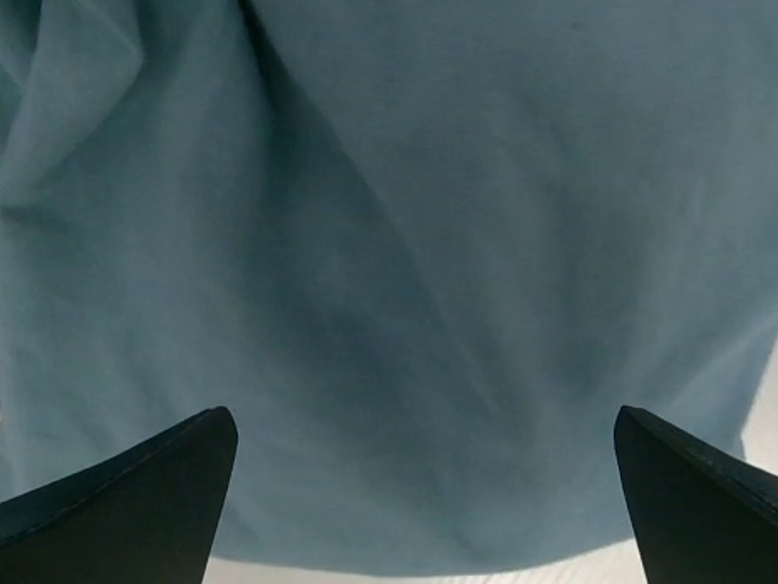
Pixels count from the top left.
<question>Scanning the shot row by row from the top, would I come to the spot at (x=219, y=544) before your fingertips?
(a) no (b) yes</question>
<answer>(a)</answer>
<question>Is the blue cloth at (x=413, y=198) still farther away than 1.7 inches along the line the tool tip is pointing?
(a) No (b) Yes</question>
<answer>(a)</answer>
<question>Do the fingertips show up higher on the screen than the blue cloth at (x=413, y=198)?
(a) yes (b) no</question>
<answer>(b)</answer>
